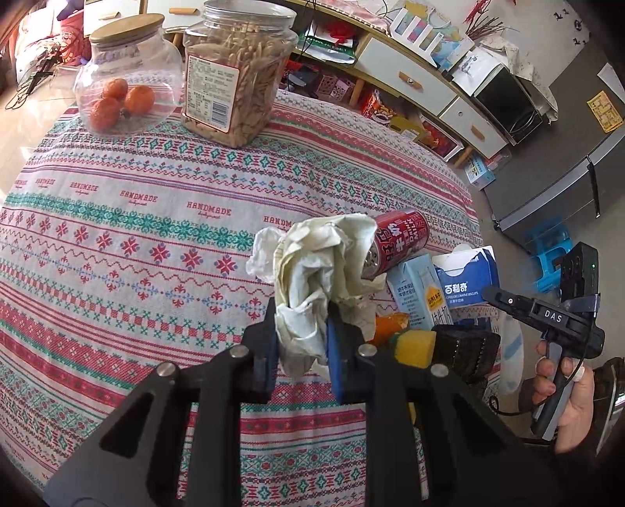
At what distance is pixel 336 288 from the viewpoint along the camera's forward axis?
0.11 m

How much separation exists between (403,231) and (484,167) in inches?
57.14

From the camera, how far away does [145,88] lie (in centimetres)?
19.1

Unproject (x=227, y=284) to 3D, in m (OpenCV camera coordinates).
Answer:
(-0.058, 0.030, 0.180)

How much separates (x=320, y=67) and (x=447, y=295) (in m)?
1.04

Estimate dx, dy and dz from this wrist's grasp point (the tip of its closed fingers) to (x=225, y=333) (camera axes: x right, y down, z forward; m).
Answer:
(-0.057, 0.030, 0.033)

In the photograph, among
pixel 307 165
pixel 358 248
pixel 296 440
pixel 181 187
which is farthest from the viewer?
pixel 307 165

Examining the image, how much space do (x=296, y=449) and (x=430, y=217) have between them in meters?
0.34

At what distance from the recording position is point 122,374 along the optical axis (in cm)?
12.0

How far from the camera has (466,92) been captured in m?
0.74

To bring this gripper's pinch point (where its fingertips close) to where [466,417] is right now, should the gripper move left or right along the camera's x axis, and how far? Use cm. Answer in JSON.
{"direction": "right", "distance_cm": 4.9}

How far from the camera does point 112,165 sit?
17.7 cm

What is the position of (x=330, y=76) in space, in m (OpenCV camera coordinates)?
(0.127, -0.761, 0.878)

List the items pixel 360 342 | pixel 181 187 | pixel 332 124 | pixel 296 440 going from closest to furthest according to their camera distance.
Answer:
1. pixel 360 342
2. pixel 296 440
3. pixel 181 187
4. pixel 332 124

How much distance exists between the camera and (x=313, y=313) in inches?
3.78

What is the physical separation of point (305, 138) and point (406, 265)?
0.19 metres

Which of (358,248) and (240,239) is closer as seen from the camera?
(358,248)

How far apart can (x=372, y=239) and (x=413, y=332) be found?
0.320 feet

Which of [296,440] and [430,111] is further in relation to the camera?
[430,111]

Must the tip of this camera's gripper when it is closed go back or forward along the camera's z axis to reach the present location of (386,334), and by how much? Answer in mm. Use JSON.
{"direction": "forward", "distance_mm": 43}

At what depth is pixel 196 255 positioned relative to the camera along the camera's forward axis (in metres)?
0.18

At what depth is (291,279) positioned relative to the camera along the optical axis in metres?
0.10

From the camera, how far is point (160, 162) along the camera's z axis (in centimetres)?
19.9

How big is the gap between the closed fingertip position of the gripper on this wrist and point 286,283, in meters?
0.04

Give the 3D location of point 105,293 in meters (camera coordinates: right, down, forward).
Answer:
(-0.154, 0.037, 0.139)

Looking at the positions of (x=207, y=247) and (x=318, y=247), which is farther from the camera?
(x=207, y=247)

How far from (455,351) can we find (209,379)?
7.74 inches
